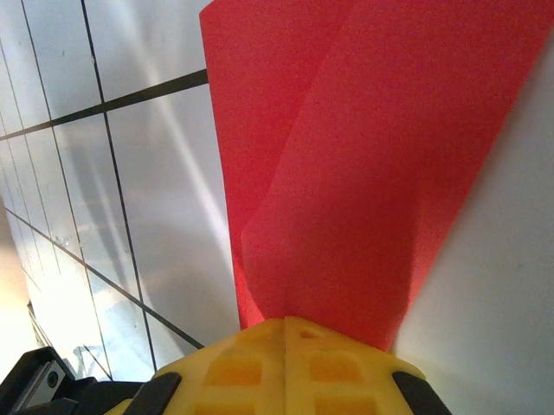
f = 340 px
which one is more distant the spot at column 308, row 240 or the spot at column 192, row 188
the spot at column 192, row 188
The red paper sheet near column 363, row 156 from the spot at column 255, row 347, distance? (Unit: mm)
46 millimeters
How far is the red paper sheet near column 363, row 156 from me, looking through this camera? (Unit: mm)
64 millimeters
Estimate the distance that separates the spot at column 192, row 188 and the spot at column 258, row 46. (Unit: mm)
54 millimeters
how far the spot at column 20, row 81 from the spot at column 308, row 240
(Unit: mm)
293 millimeters
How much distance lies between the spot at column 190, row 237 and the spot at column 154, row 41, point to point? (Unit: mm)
67 millimeters
